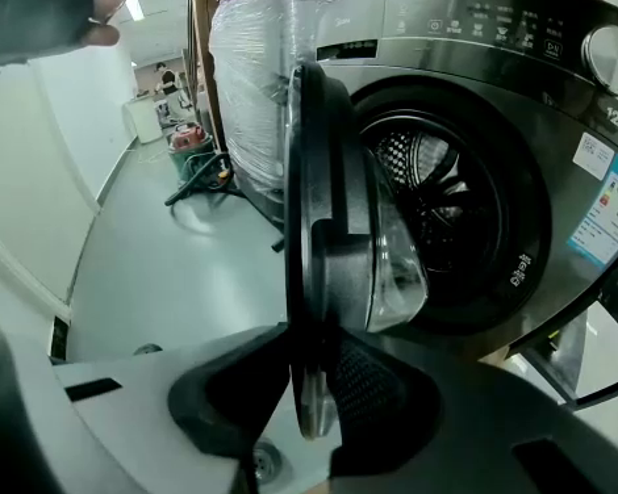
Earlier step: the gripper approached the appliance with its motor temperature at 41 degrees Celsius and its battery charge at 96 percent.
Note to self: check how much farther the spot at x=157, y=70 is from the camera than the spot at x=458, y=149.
The spot at x=157, y=70 is 227.6 cm farther back.
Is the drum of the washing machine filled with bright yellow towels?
No, there are no bright yellow towels in the drum.
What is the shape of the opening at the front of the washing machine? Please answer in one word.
Round
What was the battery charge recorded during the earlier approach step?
The battery charge was recorded as 96 percent.
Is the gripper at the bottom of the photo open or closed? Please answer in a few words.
Nearly closed, around the door's edge
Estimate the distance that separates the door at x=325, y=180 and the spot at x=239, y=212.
114.5 cm or so.
